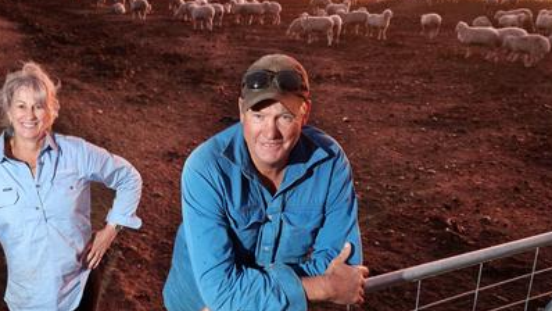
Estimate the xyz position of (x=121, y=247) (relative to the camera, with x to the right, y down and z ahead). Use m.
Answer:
(-1.65, 0.98, 5.39)

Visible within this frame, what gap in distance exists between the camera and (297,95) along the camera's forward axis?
76.4 inches

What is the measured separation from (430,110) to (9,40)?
45.5 feet

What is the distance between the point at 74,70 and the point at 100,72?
0.84 meters

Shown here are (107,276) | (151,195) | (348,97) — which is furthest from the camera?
(348,97)

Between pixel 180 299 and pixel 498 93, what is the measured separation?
39.7ft

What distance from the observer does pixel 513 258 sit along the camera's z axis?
5.86 meters

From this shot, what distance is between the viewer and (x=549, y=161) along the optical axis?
8.59 meters

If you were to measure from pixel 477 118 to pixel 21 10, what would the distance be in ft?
77.4

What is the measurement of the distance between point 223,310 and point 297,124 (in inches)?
28.6

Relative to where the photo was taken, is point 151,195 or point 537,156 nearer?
point 151,195

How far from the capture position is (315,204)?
2.05m

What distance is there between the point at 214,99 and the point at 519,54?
10734 millimetres

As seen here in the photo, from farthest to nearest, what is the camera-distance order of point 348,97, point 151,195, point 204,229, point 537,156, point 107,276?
point 348,97, point 537,156, point 151,195, point 107,276, point 204,229

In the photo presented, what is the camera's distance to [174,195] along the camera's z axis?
6.74m

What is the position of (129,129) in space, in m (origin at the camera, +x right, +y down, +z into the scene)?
(-2.62, -0.46, 8.93)

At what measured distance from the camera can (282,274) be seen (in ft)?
5.96

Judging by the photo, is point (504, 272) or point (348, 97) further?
point (348, 97)

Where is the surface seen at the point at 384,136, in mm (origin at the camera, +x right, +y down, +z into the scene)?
(1970, -351, 9390)

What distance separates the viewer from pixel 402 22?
25.3 metres

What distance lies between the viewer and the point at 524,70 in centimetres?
1536

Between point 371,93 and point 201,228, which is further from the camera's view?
point 371,93

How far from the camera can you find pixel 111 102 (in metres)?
10.4
